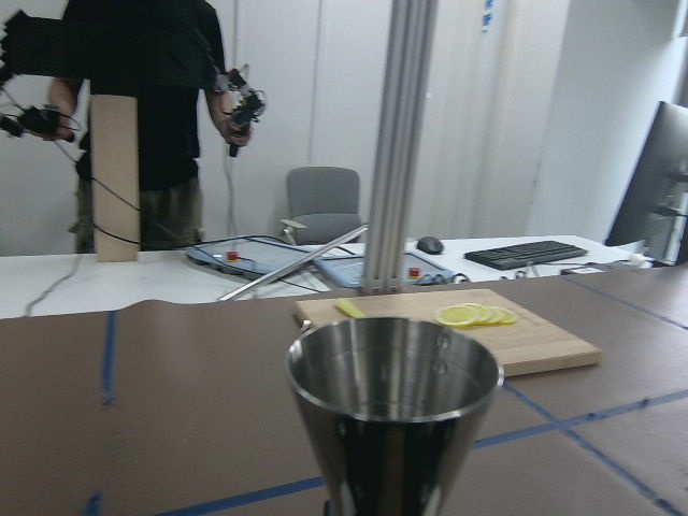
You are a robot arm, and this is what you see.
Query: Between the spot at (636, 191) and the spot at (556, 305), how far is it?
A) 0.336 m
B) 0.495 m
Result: B
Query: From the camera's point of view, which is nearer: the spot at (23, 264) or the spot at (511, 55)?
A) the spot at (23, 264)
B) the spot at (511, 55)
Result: A
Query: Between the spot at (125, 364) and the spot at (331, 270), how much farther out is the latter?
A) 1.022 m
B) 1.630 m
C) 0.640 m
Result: C
